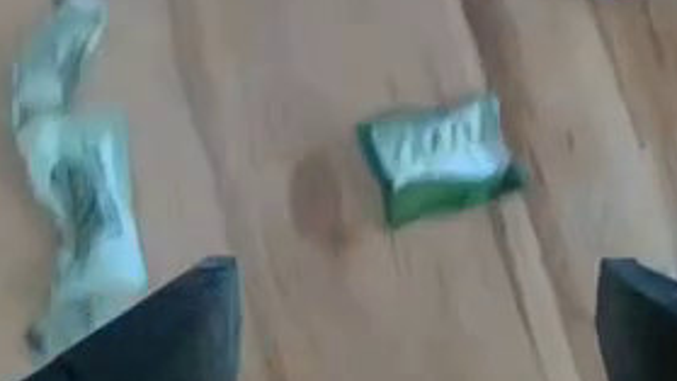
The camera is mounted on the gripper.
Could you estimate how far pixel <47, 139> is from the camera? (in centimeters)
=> 24.7 centimetres
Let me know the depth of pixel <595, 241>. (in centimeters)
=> 25.6 centimetres
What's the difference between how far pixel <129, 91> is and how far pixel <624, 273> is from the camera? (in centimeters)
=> 15.6 centimetres
